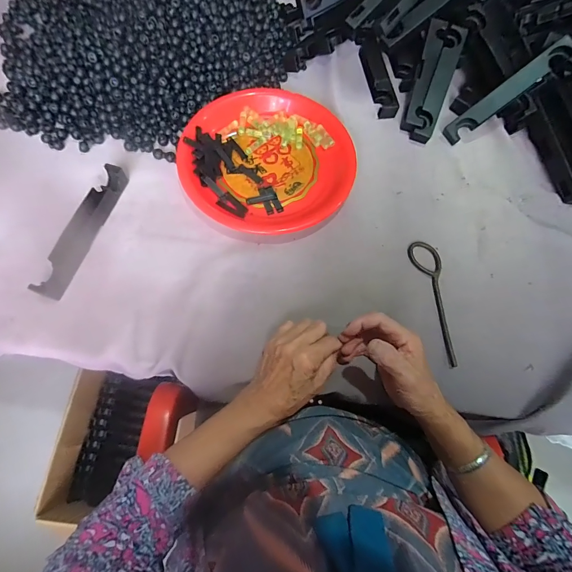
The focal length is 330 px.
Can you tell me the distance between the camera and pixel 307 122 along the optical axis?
0.530 metres

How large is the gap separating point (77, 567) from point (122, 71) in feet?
1.991

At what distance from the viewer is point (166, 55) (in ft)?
1.639

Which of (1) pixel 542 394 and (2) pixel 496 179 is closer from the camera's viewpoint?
(1) pixel 542 394

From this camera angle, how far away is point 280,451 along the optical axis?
37.7 cm

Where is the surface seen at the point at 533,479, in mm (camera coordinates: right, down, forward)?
(582, 454, 771)

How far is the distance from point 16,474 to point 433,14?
5.120 feet

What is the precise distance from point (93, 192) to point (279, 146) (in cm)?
27.9

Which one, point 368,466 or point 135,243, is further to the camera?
point 135,243

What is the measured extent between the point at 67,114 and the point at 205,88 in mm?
213

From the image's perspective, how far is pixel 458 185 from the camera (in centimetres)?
52.1

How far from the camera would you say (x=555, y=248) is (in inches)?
19.14

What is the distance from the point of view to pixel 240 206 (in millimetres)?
480

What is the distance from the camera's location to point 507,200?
518 mm

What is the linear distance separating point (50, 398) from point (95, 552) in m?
0.992

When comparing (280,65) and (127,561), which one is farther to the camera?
(280,65)

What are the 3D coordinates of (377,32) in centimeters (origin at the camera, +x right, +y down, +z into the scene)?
(15.8, -44.1, 57.1)

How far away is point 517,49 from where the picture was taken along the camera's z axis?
20.32 inches

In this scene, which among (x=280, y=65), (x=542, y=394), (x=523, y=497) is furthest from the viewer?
(x=280, y=65)

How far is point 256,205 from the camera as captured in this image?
483mm

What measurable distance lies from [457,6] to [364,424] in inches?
26.86

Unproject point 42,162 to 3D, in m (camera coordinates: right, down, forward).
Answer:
(-0.363, -0.184, 0.489)

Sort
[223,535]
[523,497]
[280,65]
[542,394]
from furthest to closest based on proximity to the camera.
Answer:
[280,65]
[542,394]
[523,497]
[223,535]
